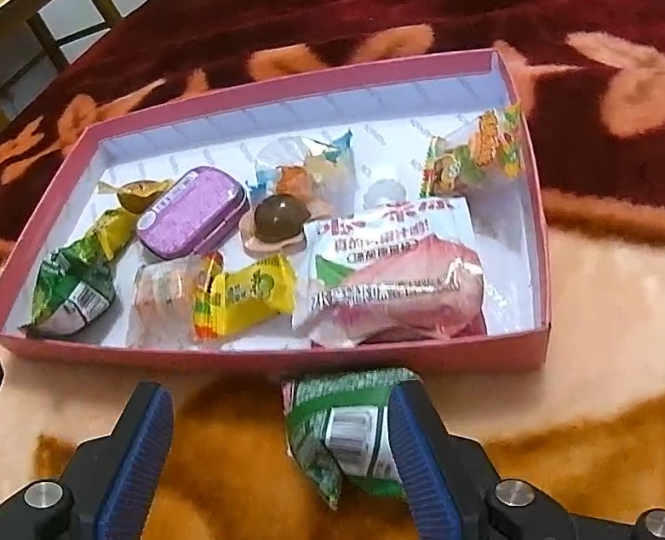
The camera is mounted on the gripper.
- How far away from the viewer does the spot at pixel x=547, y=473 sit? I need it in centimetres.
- 16.2 centimetres from the camera.
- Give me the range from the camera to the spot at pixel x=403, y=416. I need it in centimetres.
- It's 10.4 centimetres away.
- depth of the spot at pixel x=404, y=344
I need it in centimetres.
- It's about 17.1 centimetres away.
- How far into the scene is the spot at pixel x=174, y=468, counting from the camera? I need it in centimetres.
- Its depth is about 20.0 centimetres.
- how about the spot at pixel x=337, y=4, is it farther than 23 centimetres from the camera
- Yes
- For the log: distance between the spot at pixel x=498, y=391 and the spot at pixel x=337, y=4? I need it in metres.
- About 0.379 metres, straight-line.
